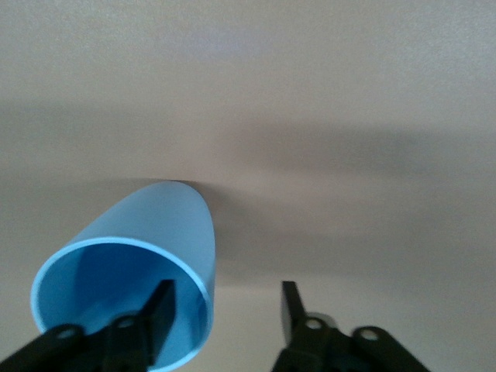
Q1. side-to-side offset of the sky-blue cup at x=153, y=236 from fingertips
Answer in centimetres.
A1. Left by 3.1 centimeters.

